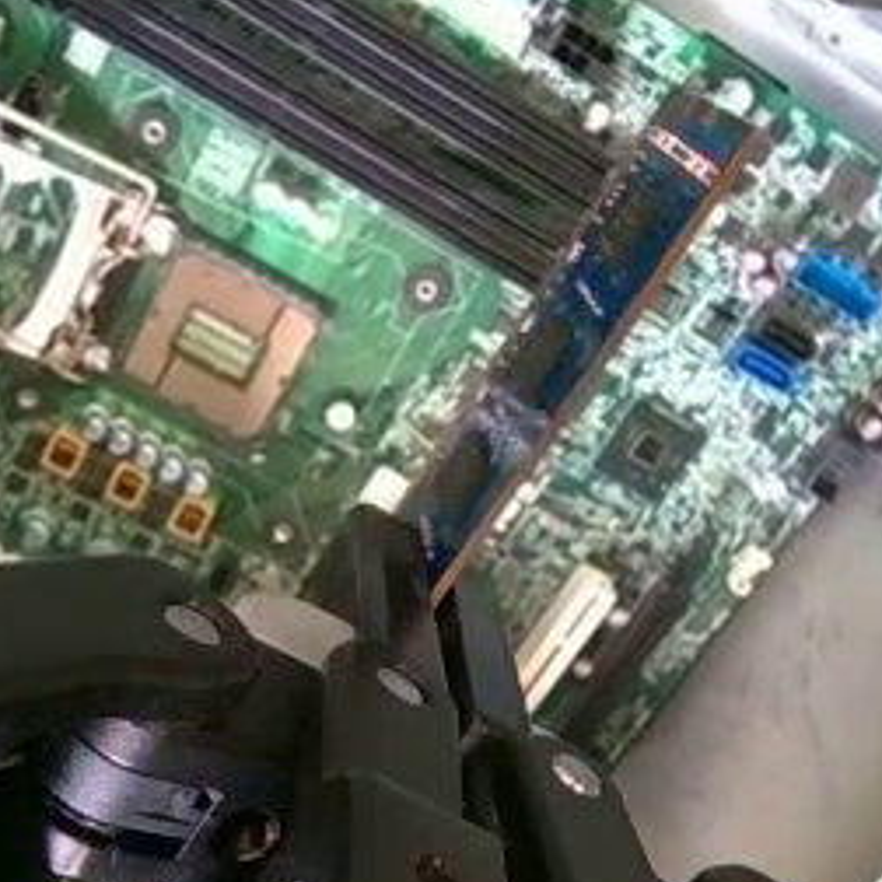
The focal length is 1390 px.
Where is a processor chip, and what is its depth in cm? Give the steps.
Position in the image: (222, 341)
Edges: (153, 304), (290, 380)
Size in the image = √((290 - 153)² + (380 - 304)²) = 157 px
Physical size ≈ 3.9 cm
Depth = focal length · physical size / size in the image = 1390 · 3.9 / 157 = 34.5 cm
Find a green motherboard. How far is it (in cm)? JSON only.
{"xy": [299, 288], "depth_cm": 34.2}
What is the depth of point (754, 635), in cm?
37.2
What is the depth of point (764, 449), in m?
0.359
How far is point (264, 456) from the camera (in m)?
0.363
